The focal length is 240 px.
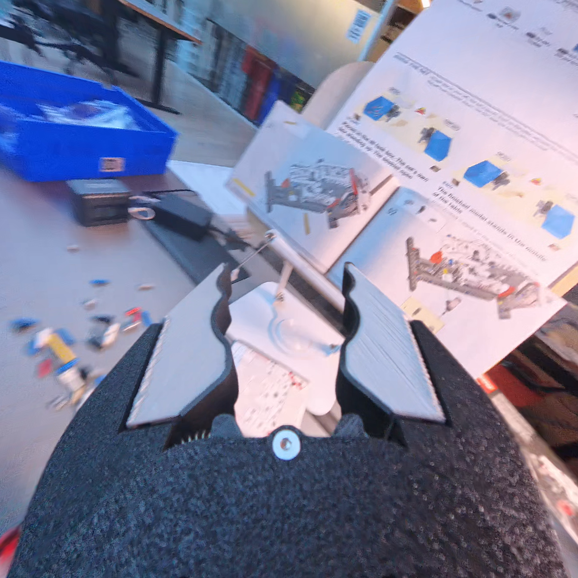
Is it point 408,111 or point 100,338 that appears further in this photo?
point 100,338

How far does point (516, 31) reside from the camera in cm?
25.0

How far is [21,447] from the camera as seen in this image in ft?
0.679

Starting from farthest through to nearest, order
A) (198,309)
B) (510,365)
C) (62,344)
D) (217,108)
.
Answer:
(217,108) > (510,365) > (62,344) > (198,309)

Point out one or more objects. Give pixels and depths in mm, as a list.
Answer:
- open instruction booklet (315, 194): 286 mm
- blue bin (78, 131): 398 mm

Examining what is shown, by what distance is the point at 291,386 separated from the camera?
1.159 ft

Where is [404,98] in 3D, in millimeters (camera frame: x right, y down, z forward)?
(126, -209, 265)

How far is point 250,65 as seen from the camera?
407.4 centimetres

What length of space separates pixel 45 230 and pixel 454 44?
1.872ft

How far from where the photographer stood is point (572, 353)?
1220 mm

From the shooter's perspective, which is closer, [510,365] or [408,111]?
[408,111]

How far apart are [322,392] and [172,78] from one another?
17.922 feet

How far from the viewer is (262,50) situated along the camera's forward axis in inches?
150.54

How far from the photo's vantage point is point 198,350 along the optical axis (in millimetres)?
79

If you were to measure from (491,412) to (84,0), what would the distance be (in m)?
4.191

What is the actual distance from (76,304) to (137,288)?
0.237ft

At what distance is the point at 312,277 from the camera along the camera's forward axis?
11.22 inches

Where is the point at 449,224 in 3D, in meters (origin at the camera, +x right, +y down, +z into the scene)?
(0.162, -0.065, 0.245)
